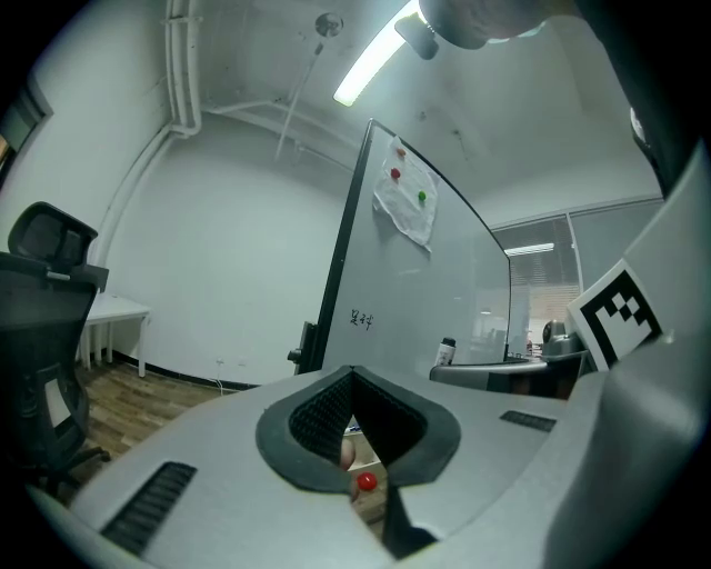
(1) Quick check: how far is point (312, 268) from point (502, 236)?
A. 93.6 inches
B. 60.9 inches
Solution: A
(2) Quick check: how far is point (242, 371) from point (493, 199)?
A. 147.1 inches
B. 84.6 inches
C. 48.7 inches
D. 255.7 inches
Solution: A
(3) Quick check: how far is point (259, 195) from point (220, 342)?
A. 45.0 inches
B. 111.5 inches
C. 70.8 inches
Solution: C
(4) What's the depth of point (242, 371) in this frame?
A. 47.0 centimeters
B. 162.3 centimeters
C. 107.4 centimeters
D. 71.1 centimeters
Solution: B
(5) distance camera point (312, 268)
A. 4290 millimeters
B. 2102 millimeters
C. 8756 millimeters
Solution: B
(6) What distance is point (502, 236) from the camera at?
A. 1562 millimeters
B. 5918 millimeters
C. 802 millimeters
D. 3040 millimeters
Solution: A
